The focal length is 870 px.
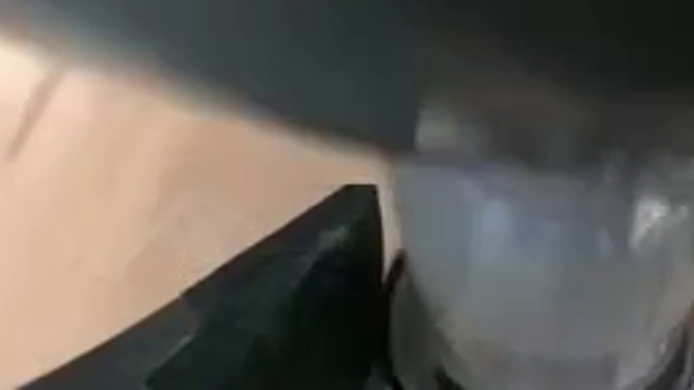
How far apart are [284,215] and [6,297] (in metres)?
0.065

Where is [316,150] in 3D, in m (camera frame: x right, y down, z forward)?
(-0.007, -0.012, 0.231)

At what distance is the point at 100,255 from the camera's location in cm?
22.2

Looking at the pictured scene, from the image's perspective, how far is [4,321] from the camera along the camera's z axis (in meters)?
0.214

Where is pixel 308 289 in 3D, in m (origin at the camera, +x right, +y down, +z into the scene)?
(-0.003, 0.008, 0.079)

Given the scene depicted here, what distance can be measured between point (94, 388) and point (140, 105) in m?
0.195

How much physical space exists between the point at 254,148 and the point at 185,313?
0.532 feet

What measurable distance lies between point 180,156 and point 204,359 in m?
0.174

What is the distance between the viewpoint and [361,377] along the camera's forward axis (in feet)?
0.318

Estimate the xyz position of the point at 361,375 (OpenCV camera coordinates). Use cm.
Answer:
(0.2, 1.9, 9.7)

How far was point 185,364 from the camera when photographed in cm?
6.7

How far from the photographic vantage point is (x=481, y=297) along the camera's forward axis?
81 millimetres

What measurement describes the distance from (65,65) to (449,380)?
19.7 centimetres

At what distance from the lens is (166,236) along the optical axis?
222mm

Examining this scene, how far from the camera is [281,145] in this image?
235mm

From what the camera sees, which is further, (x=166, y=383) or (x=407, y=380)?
(x=407, y=380)

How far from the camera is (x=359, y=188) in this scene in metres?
0.104

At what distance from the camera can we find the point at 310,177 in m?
0.226
